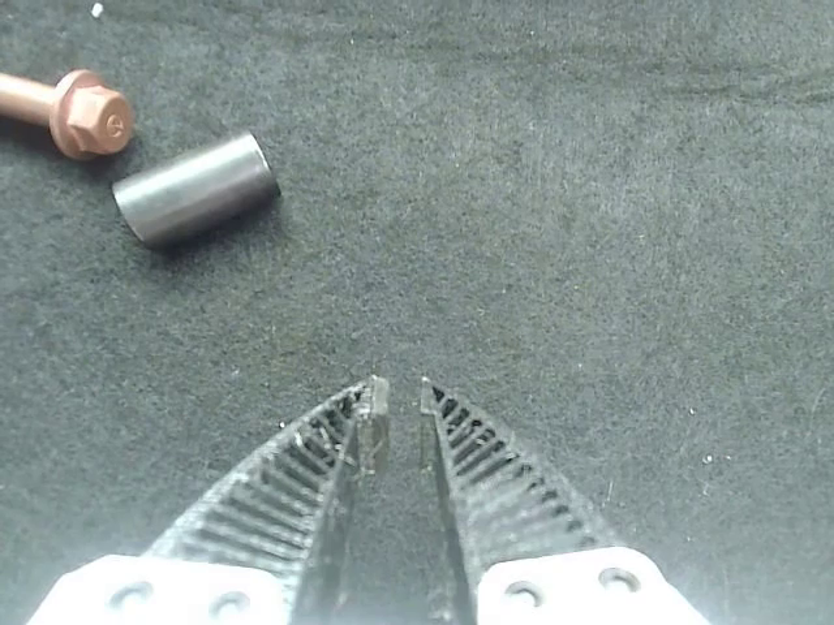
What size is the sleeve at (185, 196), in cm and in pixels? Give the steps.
Actual span ≈ 3.6 cm
Endpoints: (126, 221), (268, 162)
Apparent span = √((268 - 126)² + (221 - 162)²) = 154 px
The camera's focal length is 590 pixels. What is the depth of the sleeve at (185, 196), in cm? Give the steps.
Depth = focal length · actual span / apparent span = 590 · 3.6 / 154 = 13.8 cm
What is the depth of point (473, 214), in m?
0.162
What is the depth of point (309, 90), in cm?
16.3
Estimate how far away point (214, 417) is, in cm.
14.6
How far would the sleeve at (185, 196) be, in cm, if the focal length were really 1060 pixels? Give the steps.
Depth = focal length · actual span / apparent span = 1060 · 3.6 / 154 = 24.8 cm
